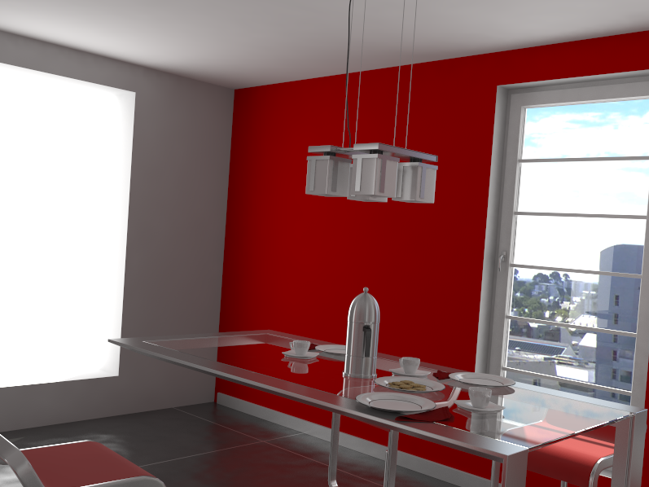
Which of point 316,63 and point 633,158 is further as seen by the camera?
point 316,63

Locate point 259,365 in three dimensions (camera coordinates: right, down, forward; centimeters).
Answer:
(-22, 40, 239)

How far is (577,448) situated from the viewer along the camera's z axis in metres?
2.58

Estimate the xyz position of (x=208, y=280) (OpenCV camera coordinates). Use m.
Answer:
(-0.95, 0.30, 5.93)

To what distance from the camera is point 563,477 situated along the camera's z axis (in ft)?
8.16

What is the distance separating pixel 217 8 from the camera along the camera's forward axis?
3.86m

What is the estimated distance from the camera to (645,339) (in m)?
3.69

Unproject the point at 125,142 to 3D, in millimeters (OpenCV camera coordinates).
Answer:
(-1480, -748, 5444)

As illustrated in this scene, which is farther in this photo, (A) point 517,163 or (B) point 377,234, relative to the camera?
(B) point 377,234

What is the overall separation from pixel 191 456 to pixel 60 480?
107 inches

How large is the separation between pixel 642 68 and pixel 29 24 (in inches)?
139

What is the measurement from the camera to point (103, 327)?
220 inches

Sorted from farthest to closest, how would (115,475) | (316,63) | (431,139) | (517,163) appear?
(316,63), (431,139), (517,163), (115,475)

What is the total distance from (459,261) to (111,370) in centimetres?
278

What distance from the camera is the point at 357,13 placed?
3753 millimetres

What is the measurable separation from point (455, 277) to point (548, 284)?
57 centimetres

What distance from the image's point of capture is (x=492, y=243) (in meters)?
4.32

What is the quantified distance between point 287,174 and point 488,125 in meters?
1.77

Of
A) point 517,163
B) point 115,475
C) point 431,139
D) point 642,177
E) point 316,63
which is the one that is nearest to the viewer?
point 115,475

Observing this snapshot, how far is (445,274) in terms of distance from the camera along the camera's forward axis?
4.46 m

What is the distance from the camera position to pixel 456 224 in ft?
14.5

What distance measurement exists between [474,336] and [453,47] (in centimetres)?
171

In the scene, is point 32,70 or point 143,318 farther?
point 143,318
